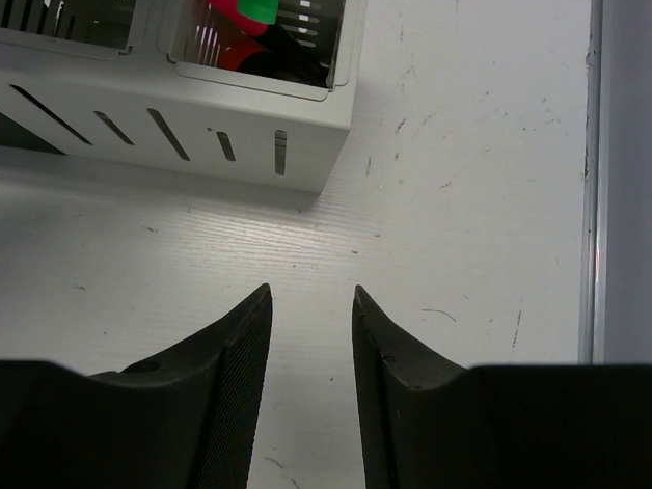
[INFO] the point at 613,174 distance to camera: 36.1cm
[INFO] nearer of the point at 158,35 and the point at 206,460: the point at 206,460
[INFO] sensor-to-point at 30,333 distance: 27.6cm
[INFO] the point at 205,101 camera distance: 18.0cm
